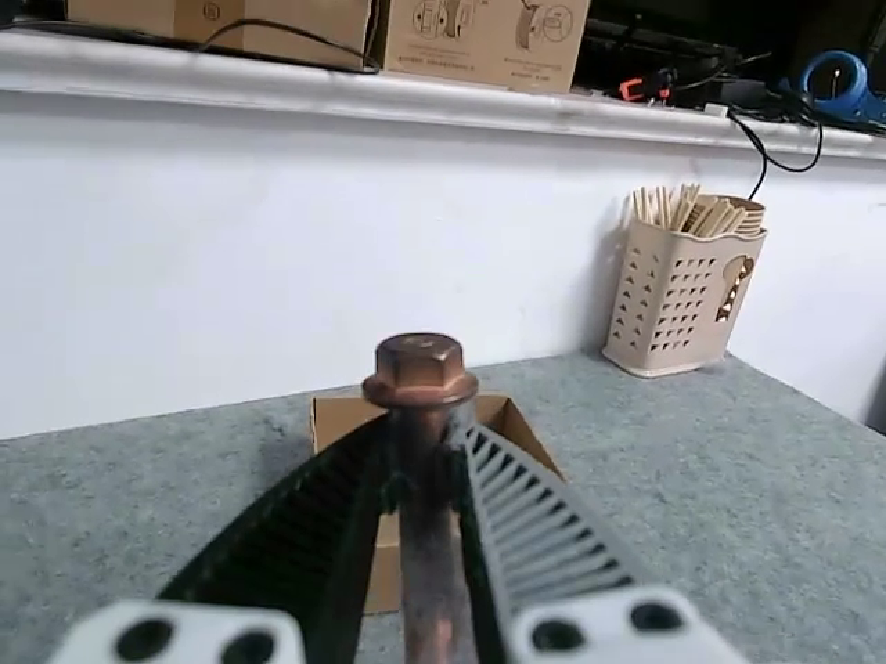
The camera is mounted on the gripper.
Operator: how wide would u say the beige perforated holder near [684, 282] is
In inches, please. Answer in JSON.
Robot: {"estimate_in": 5.4}
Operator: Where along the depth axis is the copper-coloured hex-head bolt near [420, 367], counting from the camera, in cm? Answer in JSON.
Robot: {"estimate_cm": 10.9}
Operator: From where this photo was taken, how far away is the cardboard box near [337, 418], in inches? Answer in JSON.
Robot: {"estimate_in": 18.1}
